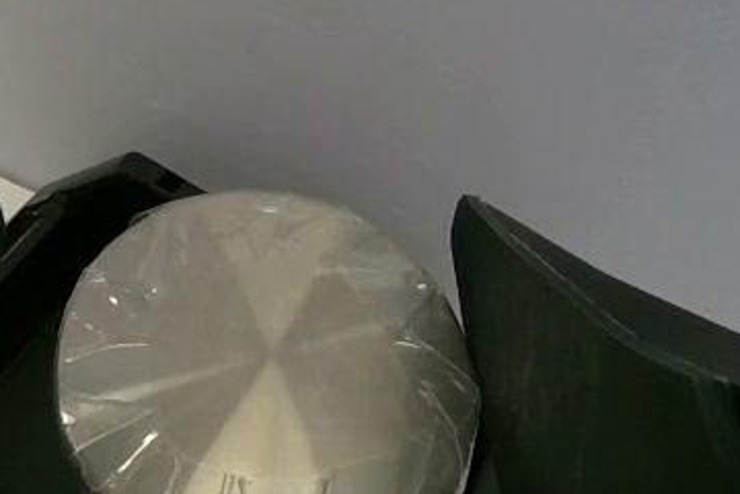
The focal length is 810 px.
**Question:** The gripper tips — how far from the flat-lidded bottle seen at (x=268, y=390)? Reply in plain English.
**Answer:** Distance from the fingertips to the flat-lidded bottle seen at (x=268, y=390): 3.8 centimeters.

